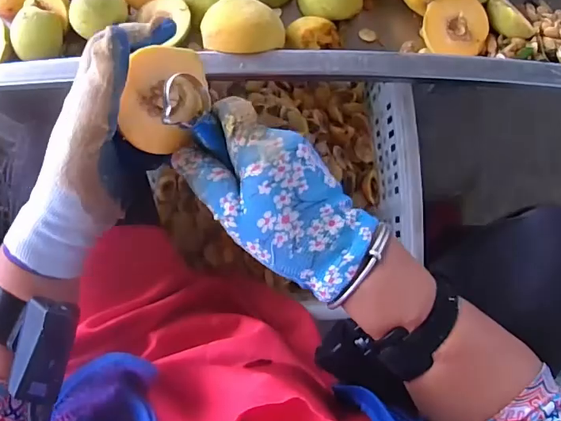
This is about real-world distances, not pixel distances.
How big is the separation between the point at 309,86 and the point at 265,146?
0.488m

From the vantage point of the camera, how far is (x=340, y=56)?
376 mm

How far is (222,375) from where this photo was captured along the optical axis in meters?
0.300

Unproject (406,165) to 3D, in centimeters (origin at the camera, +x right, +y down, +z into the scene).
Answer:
(15.1, -4.9, 55.9)

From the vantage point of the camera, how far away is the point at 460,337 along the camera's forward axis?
28.8 cm

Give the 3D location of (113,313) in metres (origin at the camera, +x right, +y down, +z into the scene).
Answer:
(-0.148, 0.096, 0.418)

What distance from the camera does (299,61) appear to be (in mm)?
372

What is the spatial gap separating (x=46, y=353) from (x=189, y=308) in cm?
20.7

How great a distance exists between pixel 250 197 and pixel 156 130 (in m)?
0.072

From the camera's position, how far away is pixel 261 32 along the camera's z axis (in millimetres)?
370

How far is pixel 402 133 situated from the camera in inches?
22.46

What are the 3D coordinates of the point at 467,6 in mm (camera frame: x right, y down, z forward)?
(182, -173, 393)

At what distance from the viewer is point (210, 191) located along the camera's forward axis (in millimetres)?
286

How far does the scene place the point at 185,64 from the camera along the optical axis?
0.288 meters

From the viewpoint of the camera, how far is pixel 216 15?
0.377 meters
